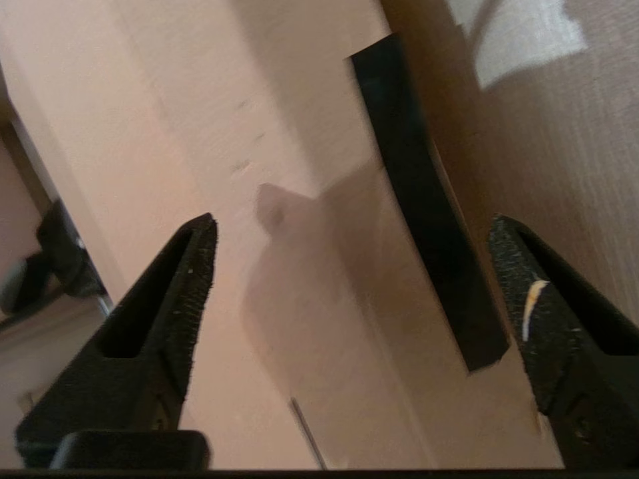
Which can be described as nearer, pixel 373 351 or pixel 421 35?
pixel 373 351

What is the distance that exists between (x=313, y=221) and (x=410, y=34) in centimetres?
13.2

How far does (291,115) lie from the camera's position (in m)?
0.142

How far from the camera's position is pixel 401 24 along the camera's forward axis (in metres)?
0.220

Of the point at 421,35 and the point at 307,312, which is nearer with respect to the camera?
the point at 307,312

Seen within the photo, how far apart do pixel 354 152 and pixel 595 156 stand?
0.355 ft

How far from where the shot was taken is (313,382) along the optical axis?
0.161 meters

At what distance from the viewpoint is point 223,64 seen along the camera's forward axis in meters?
0.138

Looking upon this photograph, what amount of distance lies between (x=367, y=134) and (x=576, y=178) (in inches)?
4.12

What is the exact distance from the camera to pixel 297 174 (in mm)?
144

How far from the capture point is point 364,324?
0.148m

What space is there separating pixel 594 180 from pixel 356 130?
0.365ft

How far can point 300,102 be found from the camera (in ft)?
0.464

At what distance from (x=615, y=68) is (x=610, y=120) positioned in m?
0.020

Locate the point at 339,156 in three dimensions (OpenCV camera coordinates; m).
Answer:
(0.007, -0.028, 0.144)

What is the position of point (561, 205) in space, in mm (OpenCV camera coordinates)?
(110, -16, 195)

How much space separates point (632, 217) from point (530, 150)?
0.050m

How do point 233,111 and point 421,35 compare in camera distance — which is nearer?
point 233,111

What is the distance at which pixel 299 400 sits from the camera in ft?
0.550

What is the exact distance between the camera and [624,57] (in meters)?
0.158

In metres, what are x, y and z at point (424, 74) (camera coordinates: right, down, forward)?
(0.054, -0.085, 0.222)
